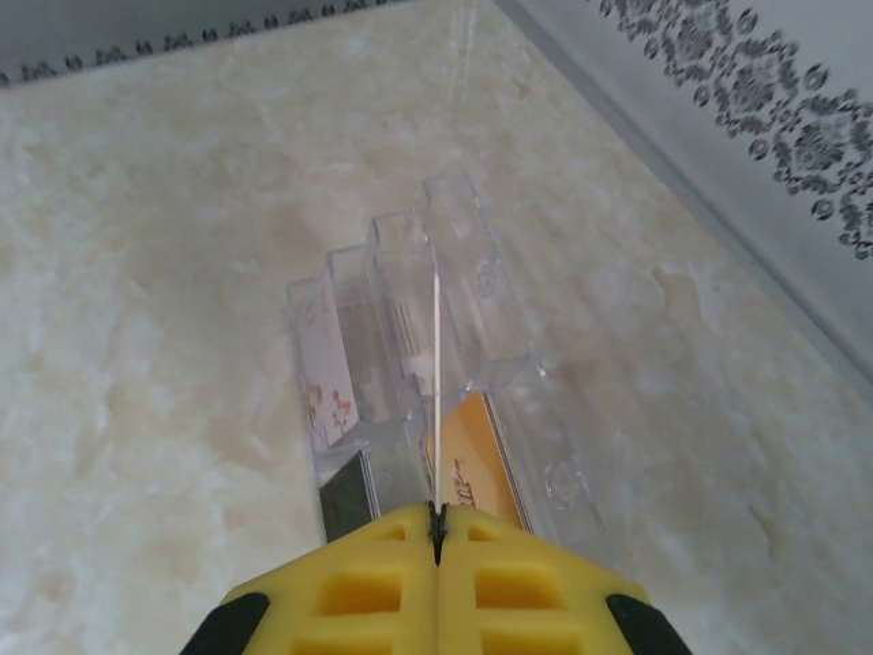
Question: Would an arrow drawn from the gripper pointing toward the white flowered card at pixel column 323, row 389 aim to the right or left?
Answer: left

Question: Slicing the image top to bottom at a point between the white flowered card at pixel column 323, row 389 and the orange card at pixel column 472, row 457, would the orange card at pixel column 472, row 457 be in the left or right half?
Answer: right

